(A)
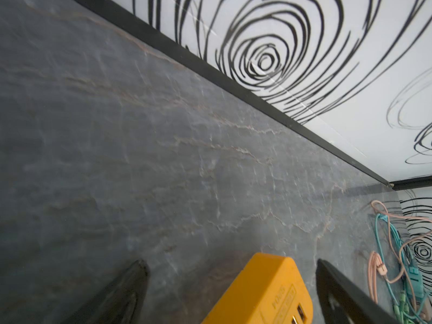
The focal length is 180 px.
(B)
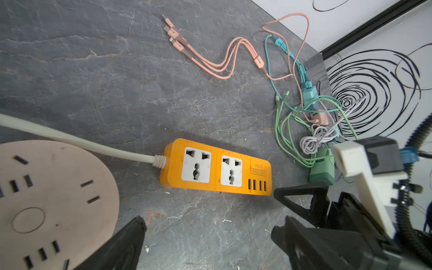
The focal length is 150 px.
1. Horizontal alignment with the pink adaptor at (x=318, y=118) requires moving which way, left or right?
right
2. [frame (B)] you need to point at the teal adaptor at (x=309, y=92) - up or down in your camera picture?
up
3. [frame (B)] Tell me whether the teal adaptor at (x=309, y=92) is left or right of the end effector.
right
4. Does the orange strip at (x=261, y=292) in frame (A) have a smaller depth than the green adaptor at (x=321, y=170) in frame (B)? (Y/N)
Y
